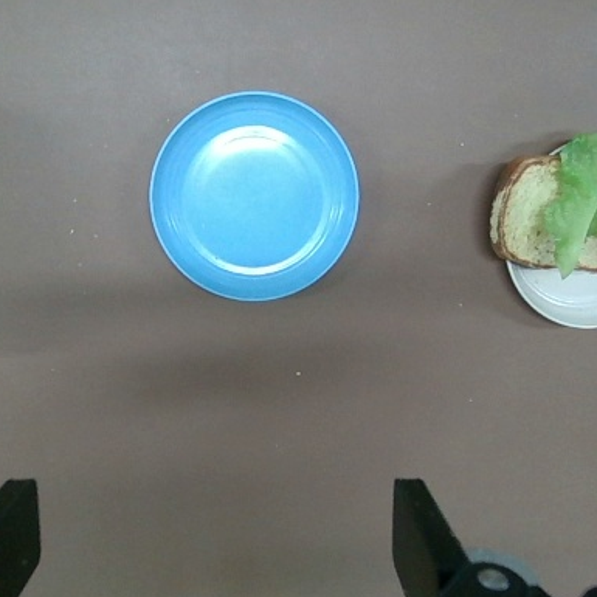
the blue plate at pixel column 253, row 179 forward offset from the jaw tips along the gripper's axis: 43.1 cm
claw alignment to the blue plate: 0.6 cm right and 10.8 cm up
